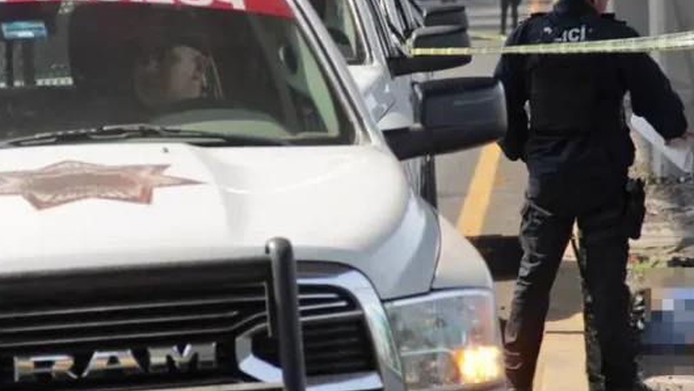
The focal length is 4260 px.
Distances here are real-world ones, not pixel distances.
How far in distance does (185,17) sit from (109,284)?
3.08 m

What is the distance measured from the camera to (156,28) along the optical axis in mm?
10904

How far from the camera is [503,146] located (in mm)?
16030

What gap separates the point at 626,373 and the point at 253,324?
27.9 ft

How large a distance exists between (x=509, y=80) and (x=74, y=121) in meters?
6.15

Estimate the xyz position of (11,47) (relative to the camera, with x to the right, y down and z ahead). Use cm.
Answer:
(-84, -37, 1061)

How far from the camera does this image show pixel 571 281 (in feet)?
69.3

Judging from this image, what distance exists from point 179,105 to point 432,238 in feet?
5.24

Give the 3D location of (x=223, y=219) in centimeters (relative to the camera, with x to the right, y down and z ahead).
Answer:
(-25, 5, 853)

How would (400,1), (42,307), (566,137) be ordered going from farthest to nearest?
(400,1)
(566,137)
(42,307)

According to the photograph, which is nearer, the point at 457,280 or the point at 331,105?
the point at 457,280

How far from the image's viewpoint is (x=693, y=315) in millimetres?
16346

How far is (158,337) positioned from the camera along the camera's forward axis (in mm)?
8088

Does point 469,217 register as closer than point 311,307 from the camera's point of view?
No

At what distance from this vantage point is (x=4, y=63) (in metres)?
10.5

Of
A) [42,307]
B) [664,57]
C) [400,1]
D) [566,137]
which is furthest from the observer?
[664,57]

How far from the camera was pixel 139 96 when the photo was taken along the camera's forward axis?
10.6 metres

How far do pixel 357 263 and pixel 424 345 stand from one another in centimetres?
28

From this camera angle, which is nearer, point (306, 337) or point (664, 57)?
point (306, 337)

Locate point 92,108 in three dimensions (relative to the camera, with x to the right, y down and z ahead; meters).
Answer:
(-0.62, -0.21, 10.41)

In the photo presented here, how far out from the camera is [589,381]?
17.7 m

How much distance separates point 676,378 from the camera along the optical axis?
17.6 meters

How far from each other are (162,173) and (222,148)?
837 mm
